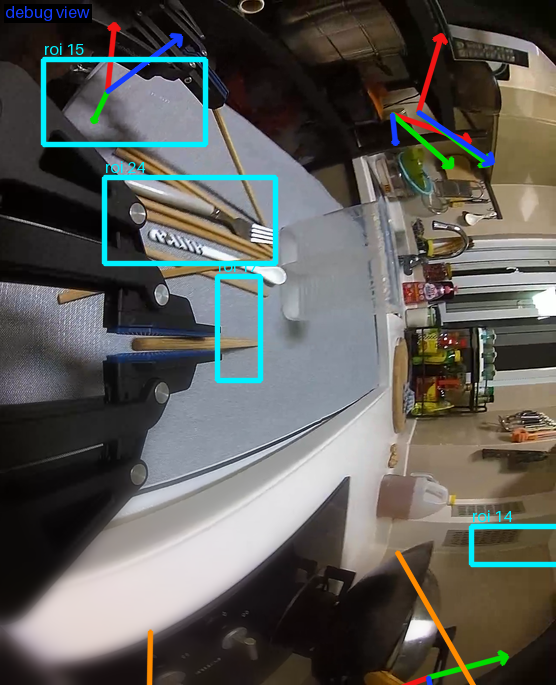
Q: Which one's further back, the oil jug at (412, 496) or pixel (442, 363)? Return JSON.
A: {"estimate": "pixel (442, 363)"}
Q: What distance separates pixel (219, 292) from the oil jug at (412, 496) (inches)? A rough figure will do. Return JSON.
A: {"estimate_in": 30}
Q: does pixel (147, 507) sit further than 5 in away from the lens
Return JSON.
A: {"estimate": true}
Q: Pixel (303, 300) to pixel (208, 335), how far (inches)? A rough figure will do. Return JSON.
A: {"estimate_in": 10}
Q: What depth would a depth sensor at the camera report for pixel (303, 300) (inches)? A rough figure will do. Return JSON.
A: {"estimate_in": 14}
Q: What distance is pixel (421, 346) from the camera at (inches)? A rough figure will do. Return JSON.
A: {"estimate_in": 41}
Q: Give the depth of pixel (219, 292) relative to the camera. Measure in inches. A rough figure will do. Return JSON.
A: {"estimate_in": 10}
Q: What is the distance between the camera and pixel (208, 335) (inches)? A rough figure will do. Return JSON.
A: {"estimate_in": 4}
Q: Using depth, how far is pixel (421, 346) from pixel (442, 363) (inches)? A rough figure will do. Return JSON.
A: {"estimate_in": 5}
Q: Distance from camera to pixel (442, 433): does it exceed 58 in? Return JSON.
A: {"estimate": false}
